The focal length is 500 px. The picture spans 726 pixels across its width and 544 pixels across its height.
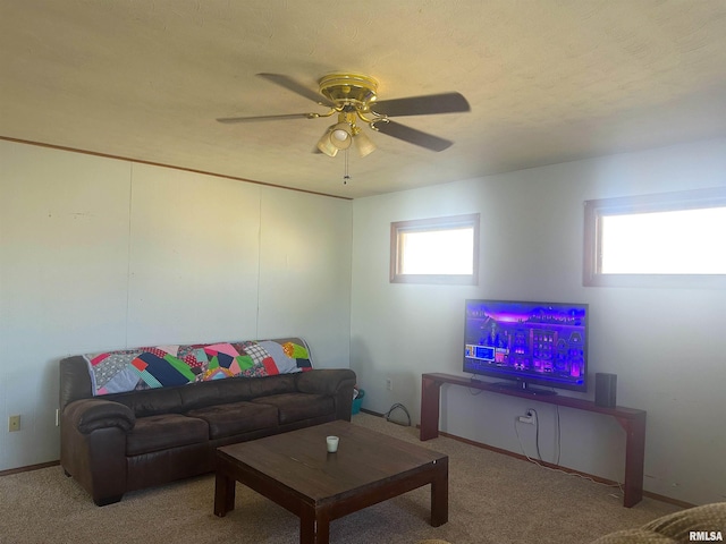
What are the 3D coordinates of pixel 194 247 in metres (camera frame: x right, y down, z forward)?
(-1.57, -0.23, 4.66)

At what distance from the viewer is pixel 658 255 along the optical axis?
360 cm

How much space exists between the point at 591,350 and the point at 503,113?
201 cm

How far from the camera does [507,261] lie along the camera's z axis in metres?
4.45

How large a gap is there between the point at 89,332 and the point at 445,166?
3242mm

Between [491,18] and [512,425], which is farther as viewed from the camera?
[512,425]

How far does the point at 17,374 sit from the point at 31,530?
4.36 feet

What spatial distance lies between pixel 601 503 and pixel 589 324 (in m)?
1.26

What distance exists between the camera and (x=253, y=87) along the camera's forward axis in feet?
8.47

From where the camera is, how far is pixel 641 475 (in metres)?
3.43

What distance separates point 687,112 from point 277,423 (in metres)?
3.57

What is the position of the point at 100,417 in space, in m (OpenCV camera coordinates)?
(-1.68, 0.93, 3.19)

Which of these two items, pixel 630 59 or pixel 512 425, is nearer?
pixel 630 59

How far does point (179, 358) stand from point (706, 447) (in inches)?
157

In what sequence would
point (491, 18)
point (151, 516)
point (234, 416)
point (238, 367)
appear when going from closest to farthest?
1. point (491, 18)
2. point (151, 516)
3. point (234, 416)
4. point (238, 367)

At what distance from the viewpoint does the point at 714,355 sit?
3.29 meters

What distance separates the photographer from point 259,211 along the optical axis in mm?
5152

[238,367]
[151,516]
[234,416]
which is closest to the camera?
[151,516]

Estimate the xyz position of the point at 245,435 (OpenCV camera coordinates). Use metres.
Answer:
(-0.92, 1.28, 3.91)

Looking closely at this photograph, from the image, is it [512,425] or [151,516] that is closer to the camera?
[151,516]

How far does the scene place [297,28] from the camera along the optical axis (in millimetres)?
1972

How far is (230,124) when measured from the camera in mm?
3191

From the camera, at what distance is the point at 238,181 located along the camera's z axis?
4.97m
